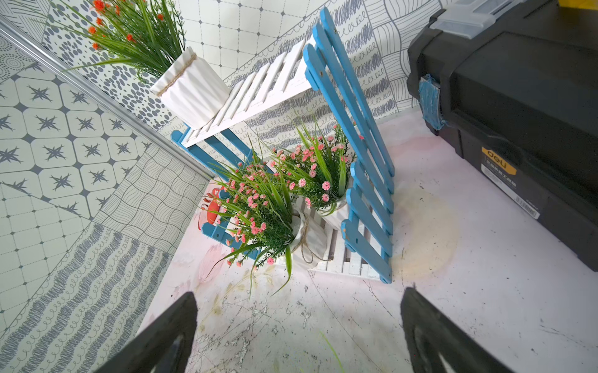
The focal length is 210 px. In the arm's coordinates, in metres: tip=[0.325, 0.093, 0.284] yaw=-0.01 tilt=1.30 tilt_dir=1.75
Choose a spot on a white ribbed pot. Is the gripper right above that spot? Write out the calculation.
White ribbed pot: pixel (190, 88)
Going straight down, the gripper lands at: (417, 369)
Offset right in the picture ~ -0.139 m
Offset up in the picture ~ 0.263 m
Picture right, in the arm's axes = (cos(yaw), sin(yaw)) = (cos(-0.01), sin(-0.01)) = (1.000, -0.010)
Picture up, in the arm's axes = (-sin(yaw), cos(yaw)) = (0.010, 1.000)
Move = offset right * picture right + offset up * picture up = -0.139 * (1.000, -0.010) + 0.263 * (0.010, 1.000) = (-0.136, 0.264) m
Target = tip + move = (0.325, 0.093) + (-0.136, 0.264) = (0.189, 0.357) m
Distance to move = sqrt((-0.136)**2 + 0.264**2) = 0.297 m
Lined up (within 0.02 m)? 0.297 >= 0.02, so no
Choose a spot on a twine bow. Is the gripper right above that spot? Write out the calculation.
Twine bow: pixel (194, 56)
Going straight down, the gripper lands at: (417, 369)
Offset right in the picture ~ -0.120 m
Offset up in the picture ~ 0.297 m
Picture right, in the arm's axes = (cos(yaw), sin(yaw)) = (cos(-0.01), sin(-0.01)) = (1.000, -0.010)
Picture up, in the arm's axes = (-sin(yaw), cos(yaw)) = (0.010, 1.000)
Move = offset right * picture right + offset up * picture up = -0.120 * (1.000, -0.010) + 0.297 * (0.010, 1.000) = (-0.117, 0.298) m
Target = tip + move = (0.325, 0.093) + (-0.117, 0.298) = (0.208, 0.391) m
Distance to move = sqrt((-0.117)**2 + 0.298**2) = 0.320 m
Lined up (within 0.02 m)? 0.320 >= 0.02, so no
